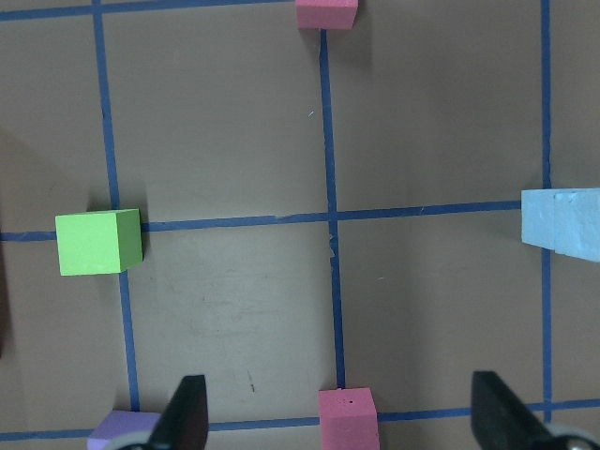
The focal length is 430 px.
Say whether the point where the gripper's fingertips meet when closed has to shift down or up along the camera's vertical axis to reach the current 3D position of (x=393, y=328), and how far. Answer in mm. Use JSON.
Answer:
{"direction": "down", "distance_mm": 60}

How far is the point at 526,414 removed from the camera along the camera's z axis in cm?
11.5

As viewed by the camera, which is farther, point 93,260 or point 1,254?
point 1,254

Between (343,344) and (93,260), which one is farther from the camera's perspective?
(343,344)

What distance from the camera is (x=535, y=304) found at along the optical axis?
499 mm

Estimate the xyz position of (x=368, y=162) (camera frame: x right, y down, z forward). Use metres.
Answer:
(0.074, -0.071, 0.483)

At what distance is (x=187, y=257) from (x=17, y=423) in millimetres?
286

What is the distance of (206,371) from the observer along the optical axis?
50.4 cm

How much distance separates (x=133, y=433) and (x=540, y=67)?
0.599 m

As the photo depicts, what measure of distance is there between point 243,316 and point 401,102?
0.979 ft

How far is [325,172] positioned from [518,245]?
23.4 centimetres

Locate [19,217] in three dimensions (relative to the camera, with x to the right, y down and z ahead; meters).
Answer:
(-0.318, -0.010, 0.488)

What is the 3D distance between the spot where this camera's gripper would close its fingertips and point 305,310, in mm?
340

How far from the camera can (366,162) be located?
0.483m

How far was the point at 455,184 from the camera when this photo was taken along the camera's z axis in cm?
48.6

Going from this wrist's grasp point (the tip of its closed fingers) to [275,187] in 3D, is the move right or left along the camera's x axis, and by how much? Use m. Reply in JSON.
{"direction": "left", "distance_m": 0.043}

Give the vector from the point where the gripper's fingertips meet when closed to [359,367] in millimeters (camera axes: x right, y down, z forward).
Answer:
(54, 106, 344)

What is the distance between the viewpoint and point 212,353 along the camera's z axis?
0.502 meters

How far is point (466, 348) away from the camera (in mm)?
503

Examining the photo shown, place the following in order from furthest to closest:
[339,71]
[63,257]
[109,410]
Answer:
[109,410] → [339,71] → [63,257]

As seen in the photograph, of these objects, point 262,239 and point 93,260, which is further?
point 262,239

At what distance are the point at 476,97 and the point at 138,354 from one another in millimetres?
480

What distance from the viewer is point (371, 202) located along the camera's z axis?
1.598ft

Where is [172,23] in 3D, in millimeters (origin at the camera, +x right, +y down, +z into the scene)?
(-140, -220, 470)

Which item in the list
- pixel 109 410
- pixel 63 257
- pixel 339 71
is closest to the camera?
pixel 63 257

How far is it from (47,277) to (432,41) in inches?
19.83

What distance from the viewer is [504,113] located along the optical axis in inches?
18.90
